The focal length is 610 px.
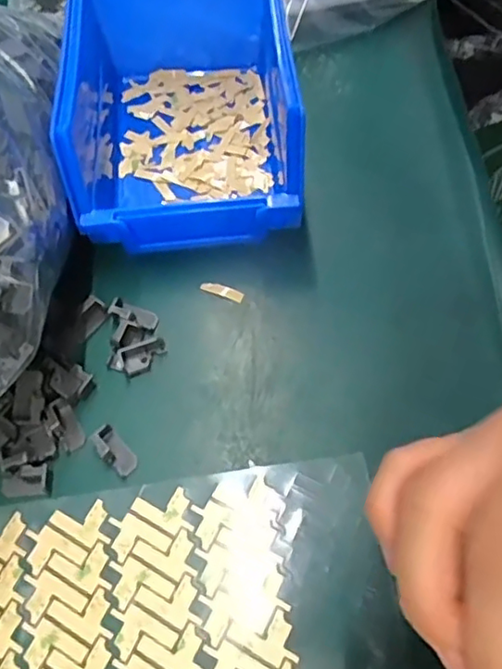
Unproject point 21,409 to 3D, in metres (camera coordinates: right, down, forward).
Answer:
(-0.097, 0.031, 0.258)

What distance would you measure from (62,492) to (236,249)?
136 millimetres

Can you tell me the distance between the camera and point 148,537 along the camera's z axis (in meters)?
0.25

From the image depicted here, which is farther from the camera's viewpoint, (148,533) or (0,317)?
(148,533)

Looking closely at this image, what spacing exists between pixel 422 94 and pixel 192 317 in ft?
0.62

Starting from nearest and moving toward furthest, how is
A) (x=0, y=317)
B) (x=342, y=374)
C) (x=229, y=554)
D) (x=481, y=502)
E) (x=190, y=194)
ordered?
(x=481, y=502), (x=0, y=317), (x=229, y=554), (x=342, y=374), (x=190, y=194)

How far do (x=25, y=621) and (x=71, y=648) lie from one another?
2.1 cm

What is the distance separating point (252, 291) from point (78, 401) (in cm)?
9.5

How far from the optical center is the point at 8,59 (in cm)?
25.7

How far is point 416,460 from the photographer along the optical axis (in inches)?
7.04

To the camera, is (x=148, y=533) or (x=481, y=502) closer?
(x=481, y=502)

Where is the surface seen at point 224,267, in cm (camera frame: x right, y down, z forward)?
(-1.3, -3.3, 29.8)

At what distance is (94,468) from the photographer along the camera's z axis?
26.0 centimetres

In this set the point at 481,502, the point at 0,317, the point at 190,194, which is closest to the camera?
the point at 481,502

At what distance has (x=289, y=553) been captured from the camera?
0.800 ft

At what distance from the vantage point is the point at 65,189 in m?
0.26

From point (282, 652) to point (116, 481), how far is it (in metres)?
0.09

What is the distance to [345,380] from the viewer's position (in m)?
0.28

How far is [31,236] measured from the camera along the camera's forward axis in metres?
0.22

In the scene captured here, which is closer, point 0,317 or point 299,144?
point 0,317

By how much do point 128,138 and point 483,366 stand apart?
0.721ft

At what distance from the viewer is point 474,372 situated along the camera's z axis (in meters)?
0.27

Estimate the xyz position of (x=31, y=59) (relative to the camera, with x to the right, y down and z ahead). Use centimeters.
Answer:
(-10.0, -12.5, 26.8)
